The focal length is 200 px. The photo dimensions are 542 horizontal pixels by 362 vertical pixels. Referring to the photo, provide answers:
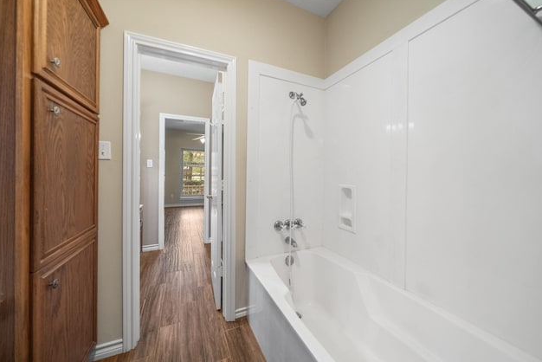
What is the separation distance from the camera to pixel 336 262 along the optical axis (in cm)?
159

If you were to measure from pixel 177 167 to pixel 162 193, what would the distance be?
180 inches

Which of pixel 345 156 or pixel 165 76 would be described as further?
pixel 165 76

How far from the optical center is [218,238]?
5.58 feet

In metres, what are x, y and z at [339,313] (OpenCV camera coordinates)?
(0.51, 0.98, 1.48)

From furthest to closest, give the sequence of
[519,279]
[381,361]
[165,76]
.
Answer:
1. [165,76]
2. [381,361]
3. [519,279]

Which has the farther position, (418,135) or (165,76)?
(165,76)

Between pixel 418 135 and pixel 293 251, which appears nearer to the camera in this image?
pixel 418 135

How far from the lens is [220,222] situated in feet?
5.41

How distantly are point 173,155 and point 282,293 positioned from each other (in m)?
7.03

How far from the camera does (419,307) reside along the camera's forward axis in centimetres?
109

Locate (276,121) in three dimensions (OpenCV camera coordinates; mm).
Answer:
(47, -506, 1695)

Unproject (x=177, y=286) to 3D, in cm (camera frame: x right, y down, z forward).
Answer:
(-97, 110, 208)

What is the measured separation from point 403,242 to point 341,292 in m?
0.60

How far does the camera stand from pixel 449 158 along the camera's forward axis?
1017 millimetres

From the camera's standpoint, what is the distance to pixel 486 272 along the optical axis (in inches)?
35.5

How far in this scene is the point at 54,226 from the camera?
2.73 ft

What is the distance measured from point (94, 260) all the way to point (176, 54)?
1.44 metres

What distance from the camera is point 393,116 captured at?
1273 millimetres

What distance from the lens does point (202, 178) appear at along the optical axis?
7.83 meters

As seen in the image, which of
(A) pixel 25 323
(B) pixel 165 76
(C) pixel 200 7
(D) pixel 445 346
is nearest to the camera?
(A) pixel 25 323

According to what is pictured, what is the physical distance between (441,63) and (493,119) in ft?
1.26

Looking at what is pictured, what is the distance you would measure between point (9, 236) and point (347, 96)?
6.55 feet
